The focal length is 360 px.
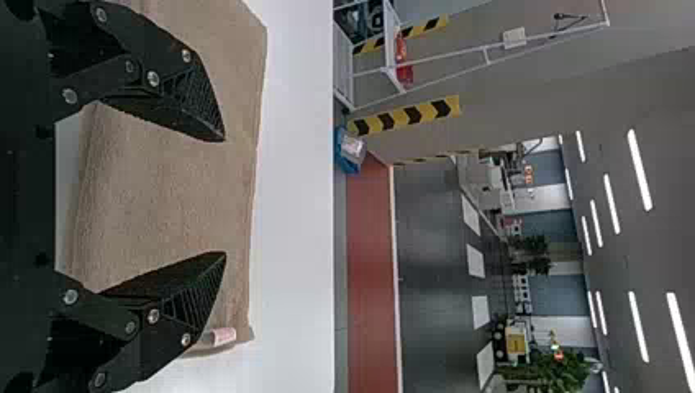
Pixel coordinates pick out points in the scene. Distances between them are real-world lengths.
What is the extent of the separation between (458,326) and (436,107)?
3.807 metres

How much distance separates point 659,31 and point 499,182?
20.429 feet

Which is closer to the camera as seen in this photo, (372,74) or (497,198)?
(372,74)

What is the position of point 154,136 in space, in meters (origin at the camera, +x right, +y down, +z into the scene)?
(-0.178, -0.053, 0.319)

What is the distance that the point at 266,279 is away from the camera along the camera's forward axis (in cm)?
43.9

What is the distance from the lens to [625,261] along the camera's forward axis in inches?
272.46

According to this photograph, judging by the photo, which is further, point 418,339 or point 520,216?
point 520,216

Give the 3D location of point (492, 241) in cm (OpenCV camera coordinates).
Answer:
(401.9, 134.2, 1021.7)

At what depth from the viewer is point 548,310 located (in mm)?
12743

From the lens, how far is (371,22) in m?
2.702

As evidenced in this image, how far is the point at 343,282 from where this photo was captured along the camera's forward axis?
2.248 m

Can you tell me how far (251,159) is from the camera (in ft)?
1.386

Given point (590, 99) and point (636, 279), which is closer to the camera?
point (590, 99)

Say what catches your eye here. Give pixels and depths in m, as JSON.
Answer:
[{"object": "small pale label", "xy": [220, 336], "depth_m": 0.321}]

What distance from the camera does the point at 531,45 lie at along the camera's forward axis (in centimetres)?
208.0

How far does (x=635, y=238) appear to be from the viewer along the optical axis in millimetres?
6074

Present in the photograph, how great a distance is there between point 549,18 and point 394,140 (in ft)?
3.953

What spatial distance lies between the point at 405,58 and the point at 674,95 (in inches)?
63.60
